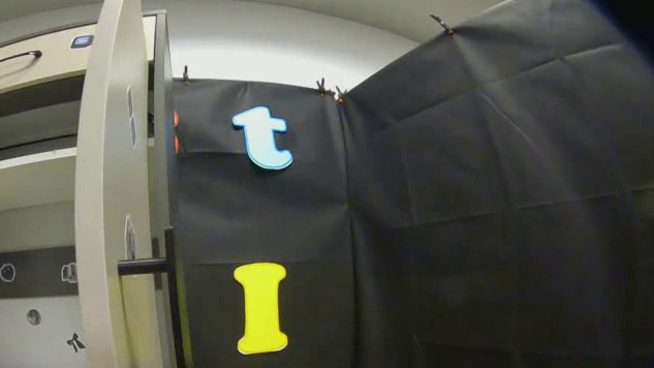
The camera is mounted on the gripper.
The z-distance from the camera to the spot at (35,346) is 39 cm.
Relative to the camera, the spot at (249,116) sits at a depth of 116 cm.
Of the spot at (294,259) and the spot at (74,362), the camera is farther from the spot at (294,259).
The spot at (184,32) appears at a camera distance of 142 cm.
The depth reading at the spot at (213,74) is 129 cm.
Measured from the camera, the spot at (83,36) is 41 cm away.
